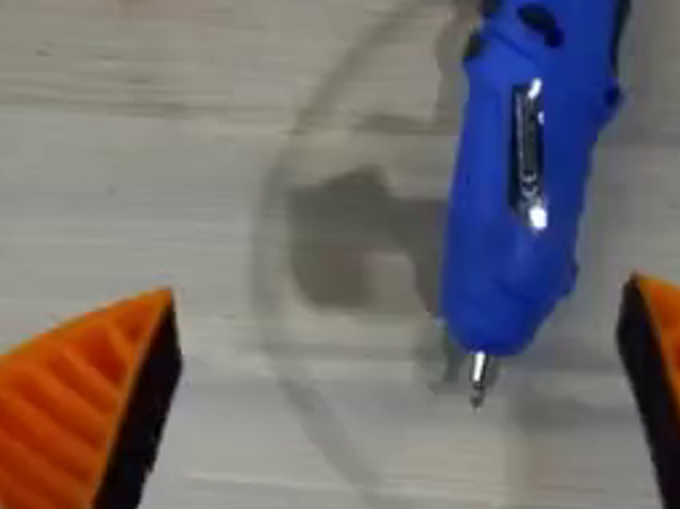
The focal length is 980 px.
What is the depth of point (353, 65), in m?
0.362
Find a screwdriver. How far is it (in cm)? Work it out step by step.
Position in the image: (537, 67)
Opposite edges: (464, 91), (618, 109)
Size in the image = sqrt((618 - 464)^2 + (109 - 91)^2) = 155 px
True size: about 5.3 cm
Distance = focal length * true size / size in the image = 980 * 5.3 / 155 = 33.5 cm
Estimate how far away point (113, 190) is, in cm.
37.7
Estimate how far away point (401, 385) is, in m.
0.385
